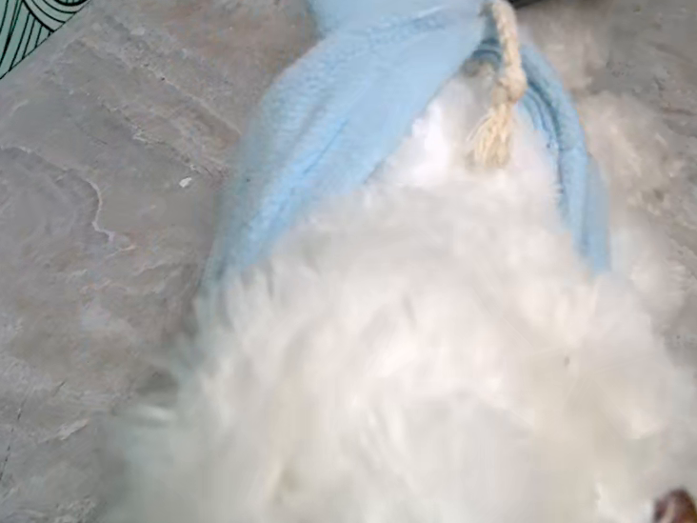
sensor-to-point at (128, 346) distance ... 0.339 m.
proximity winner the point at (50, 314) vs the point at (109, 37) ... The point at (50, 314).
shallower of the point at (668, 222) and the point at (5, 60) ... The point at (668, 222).
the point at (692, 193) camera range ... 0.324 m.
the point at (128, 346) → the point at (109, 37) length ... 0.340 m.
